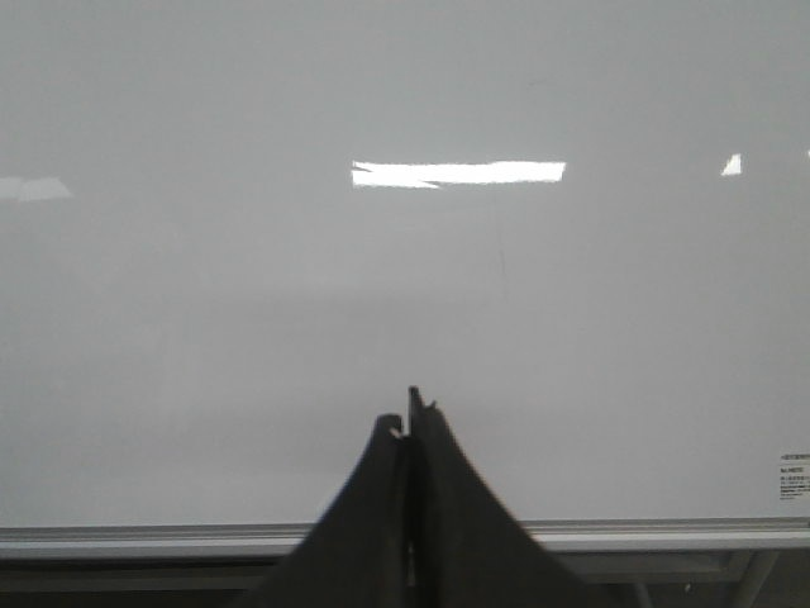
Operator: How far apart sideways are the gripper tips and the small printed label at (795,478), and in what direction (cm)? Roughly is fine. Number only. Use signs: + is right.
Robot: 22
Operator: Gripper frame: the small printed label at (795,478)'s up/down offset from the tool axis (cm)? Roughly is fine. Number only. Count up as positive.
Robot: -16
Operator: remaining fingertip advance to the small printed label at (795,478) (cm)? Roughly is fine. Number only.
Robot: 20
